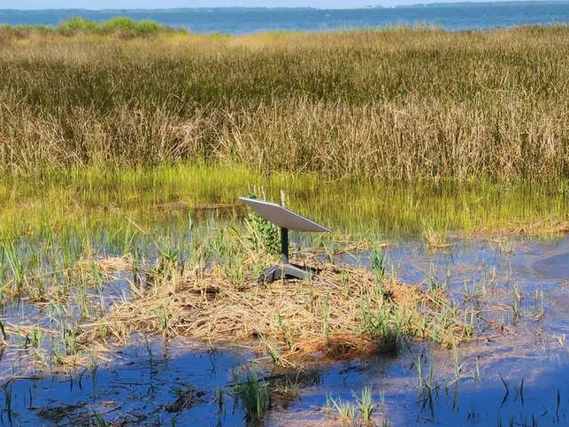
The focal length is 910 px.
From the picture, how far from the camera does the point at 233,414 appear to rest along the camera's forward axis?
4.69m

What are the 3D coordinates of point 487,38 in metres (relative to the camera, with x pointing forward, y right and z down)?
(25.50, 5.66, -4.88)

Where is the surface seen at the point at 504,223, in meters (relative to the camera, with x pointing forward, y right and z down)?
(9.11, 2.20, 0.10)

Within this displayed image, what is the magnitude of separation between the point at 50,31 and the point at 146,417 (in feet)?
165

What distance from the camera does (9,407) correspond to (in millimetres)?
4830

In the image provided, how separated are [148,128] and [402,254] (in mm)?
5724

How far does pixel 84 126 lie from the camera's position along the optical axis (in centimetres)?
1243

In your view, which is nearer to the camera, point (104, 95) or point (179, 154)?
point (179, 154)

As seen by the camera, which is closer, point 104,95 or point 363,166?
point 363,166

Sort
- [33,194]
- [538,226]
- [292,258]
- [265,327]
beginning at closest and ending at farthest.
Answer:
[265,327], [292,258], [538,226], [33,194]

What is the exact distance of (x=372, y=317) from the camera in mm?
6032

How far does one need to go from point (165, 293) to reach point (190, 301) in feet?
0.76

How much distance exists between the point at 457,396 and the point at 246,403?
1139 millimetres

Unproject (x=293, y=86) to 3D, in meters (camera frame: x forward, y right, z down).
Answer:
(16.06, 0.16, -2.24)

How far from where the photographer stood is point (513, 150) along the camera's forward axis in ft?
36.6

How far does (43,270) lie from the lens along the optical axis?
760 centimetres

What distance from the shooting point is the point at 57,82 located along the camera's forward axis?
16.1 m

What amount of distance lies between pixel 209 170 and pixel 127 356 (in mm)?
6609

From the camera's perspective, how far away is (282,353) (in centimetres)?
559

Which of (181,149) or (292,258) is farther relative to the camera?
(181,149)

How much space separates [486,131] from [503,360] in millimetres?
6396

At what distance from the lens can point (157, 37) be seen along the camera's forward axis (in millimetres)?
44571

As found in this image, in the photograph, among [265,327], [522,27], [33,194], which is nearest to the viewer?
[265,327]
